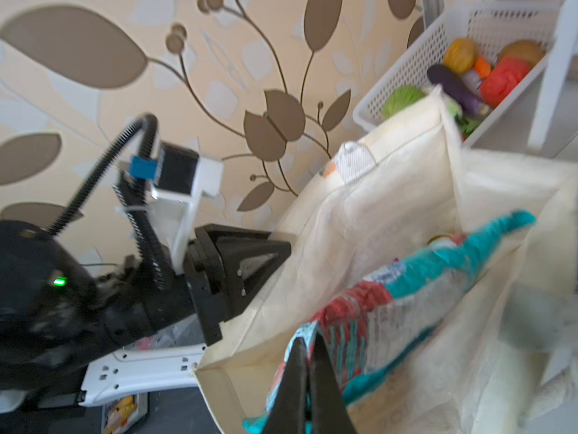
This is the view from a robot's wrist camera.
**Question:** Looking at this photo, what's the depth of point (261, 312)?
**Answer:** 245 millimeters

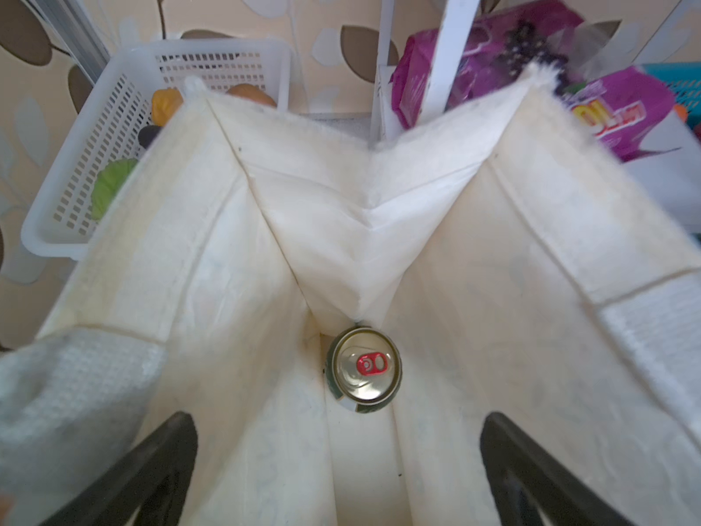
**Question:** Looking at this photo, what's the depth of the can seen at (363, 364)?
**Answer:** 234 millimeters

